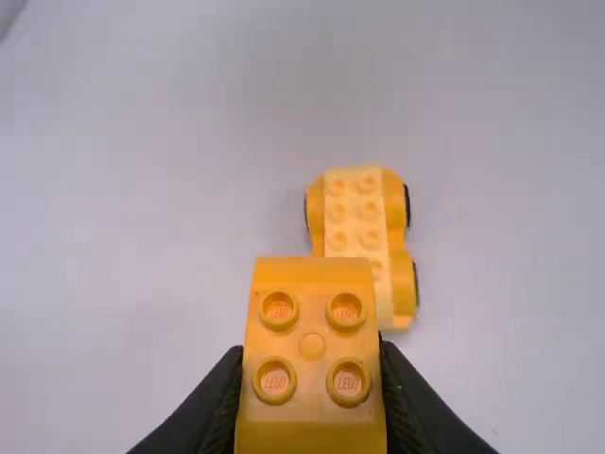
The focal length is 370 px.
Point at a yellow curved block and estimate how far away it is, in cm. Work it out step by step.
Position in the image: (312, 387)
Edges: (244, 355), (379, 355)
Size in pixels = 379 − 244 = 135 px
Physical size ≈ 3.1 cm
Distance from the camera = focal length × physical size / size in pixels = 370 × 3.1 / 135 = 8.5 cm
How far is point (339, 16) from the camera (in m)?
0.33
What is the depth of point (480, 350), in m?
0.19
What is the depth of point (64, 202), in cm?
28.5
